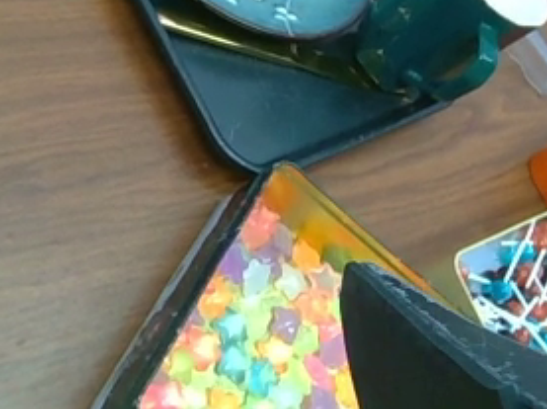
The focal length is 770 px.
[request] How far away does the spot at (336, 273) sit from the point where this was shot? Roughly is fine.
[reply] About 19 in.
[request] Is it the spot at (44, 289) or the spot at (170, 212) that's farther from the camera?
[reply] The spot at (170, 212).
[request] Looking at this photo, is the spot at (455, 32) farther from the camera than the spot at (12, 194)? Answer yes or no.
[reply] Yes.
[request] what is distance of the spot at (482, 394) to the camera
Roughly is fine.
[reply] About 4 in.
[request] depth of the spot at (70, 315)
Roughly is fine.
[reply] About 15 in.
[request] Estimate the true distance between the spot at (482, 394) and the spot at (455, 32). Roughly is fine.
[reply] About 17 in.
